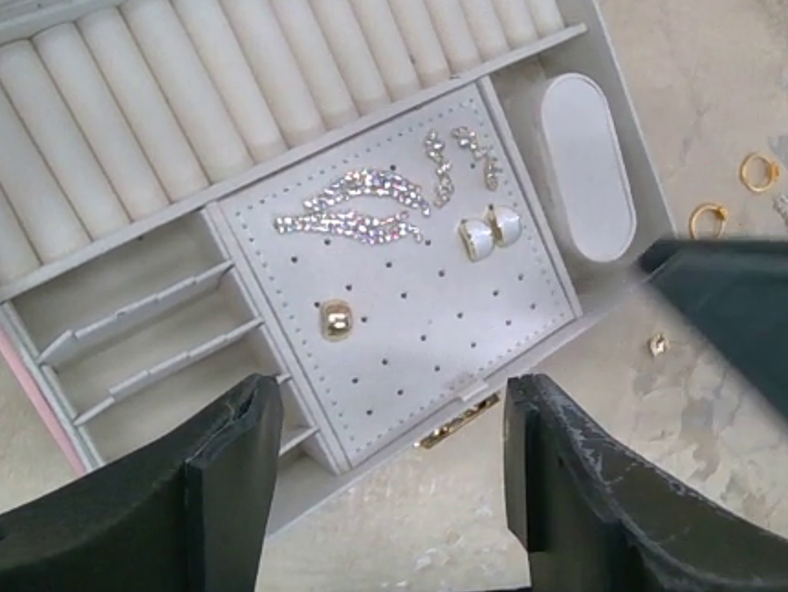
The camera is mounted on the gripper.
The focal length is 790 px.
Prompt: How far forward of the tool tip is the box near (182, 303), along the tool axis?
Response: 7.1 centimetres.

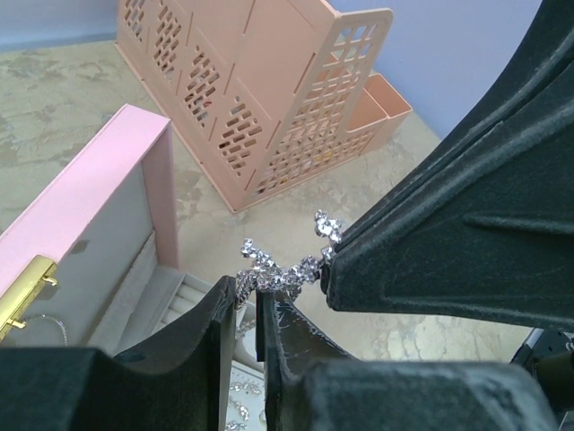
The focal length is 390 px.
Prompt: How far forward of the tool tip is the organizer near (251, 67), along the tool axis?
Response: 27.0 centimetres.

